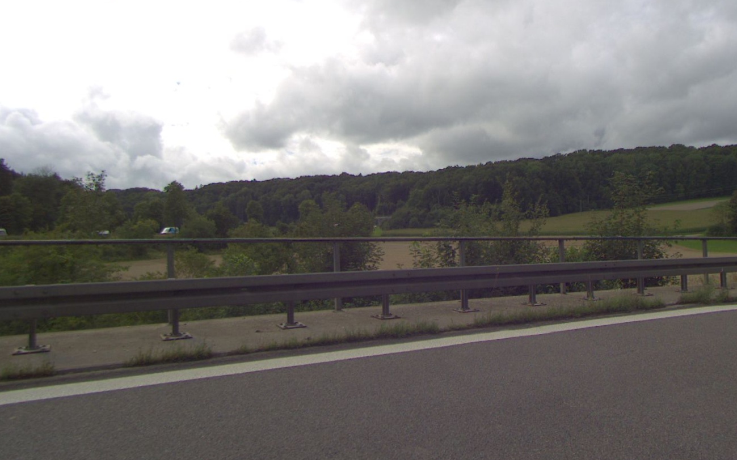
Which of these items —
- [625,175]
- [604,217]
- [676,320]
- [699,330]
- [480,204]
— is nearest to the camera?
[699,330]

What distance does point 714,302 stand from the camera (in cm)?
882

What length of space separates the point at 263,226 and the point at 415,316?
16120 mm

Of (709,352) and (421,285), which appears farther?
(421,285)

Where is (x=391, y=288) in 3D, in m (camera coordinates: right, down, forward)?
(0.30, 0.71, 7.17)

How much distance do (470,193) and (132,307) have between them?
10827mm

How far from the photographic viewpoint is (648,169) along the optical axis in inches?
582

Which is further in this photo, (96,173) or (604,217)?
(96,173)

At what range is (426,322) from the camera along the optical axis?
674 centimetres

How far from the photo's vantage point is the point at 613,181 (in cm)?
1531

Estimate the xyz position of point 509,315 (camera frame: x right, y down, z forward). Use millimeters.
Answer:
(1883, 1090, 7366)

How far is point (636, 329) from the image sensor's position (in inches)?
269

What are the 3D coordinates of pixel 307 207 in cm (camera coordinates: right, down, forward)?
(-208, -76, 1922)

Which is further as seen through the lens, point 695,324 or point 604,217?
point 604,217

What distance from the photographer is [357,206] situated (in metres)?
18.8

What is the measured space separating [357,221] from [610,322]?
1224 cm

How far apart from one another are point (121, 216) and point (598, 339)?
31369 millimetres

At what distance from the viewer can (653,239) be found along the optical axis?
13.7m

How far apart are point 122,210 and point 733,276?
1201 inches

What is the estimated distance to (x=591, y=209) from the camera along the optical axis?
15249 millimetres

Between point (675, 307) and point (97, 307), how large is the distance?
308 inches

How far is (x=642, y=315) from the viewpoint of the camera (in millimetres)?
7723

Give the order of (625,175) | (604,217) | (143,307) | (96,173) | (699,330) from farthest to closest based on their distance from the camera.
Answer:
(96,173) > (604,217) > (625,175) > (699,330) > (143,307)
